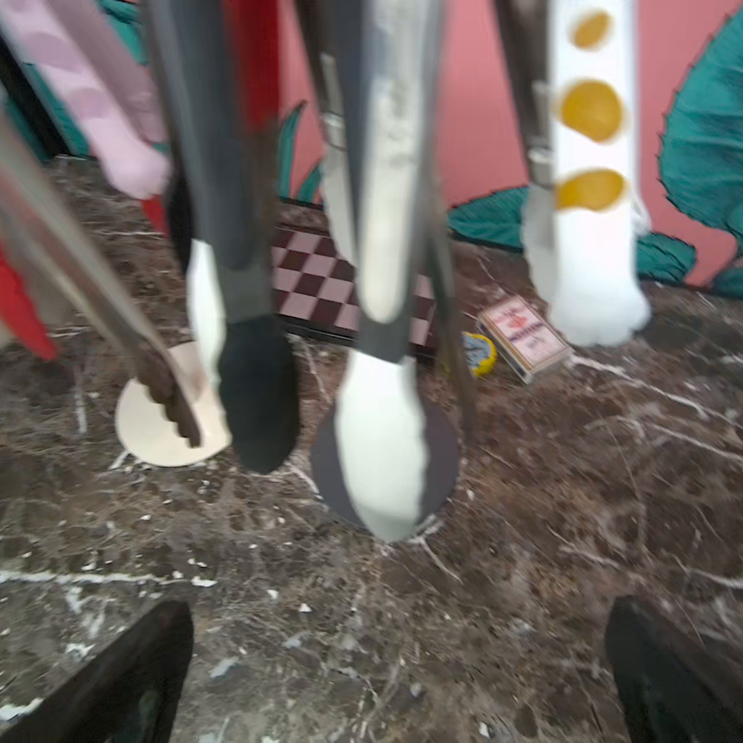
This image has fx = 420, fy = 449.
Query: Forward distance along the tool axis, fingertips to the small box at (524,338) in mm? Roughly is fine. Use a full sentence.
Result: Depth-wise, along the approach, the small box at (524,338) lies in front of the fingers by 364 mm.
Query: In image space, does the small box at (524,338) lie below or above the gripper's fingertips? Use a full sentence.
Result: The small box at (524,338) appears above the gripper's fingertips in the photo.
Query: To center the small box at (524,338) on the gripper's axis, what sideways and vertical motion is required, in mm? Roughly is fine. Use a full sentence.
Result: In the gripper frame, pointing the fingers straight at the small box at (524,338) calls for a shift of 140 mm to the right and 75 mm down.
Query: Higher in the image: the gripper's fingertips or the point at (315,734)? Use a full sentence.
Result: In the image, the gripper's fingertips appear higher than the point at (315,734).
